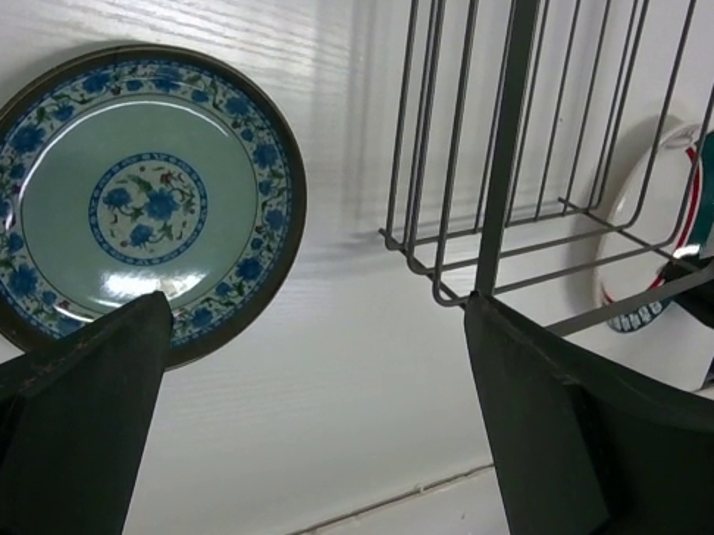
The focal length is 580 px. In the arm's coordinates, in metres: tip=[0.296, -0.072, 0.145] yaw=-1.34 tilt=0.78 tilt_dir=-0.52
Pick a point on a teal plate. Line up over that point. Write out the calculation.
Teal plate: at (140, 172)
Spot straight below the gripper: (149, 191)
Error right in the picture ≈ -0.004 m
Error up in the picture ≈ 0.010 m
Picture right, in the arm's axes = (cos(yaw), sin(yaw)) = (cos(-1.34), sin(-1.34)) = (0.229, -0.973)
Picture up, in the arm's axes = (-sin(yaw), cos(yaw)) = (0.973, 0.229)
Move = error right × picture right + error up × picture up = -0.004 × (0.229, -0.973) + 0.010 × (0.973, 0.229) = (0.009, 0.006) m
New position = tip + move = (0.296, -0.072) + (0.009, 0.006) = (0.305, -0.066) m
Length of the move = √(0.009² + 0.006²) = 0.011 m
Lined up to begin with (within 0.02 m)? 0.011 < 0.02, so yes
